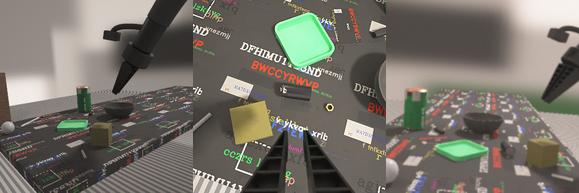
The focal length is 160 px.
The battery at [296, 92] is how far from the camera (centimeters)? 27.0 cm
Compute the depth of the nut at [331, 106] in camera coordinates. Use centimeters. 29.1 cm
Could you estimate how much farther the plug at [384, 32] is from the camera than the cube at [250, 123] (centimeters)? 10.6 cm
Check whether the distance from the camera to the card at [345, 26] is below 72 cm. Yes
Give me the depth of the tray at [304, 40]. Use centimeters. 32.3 cm
Which is nearer in depth, the spot at [202, 136] or the spot at [356, 61]? The spot at [202, 136]
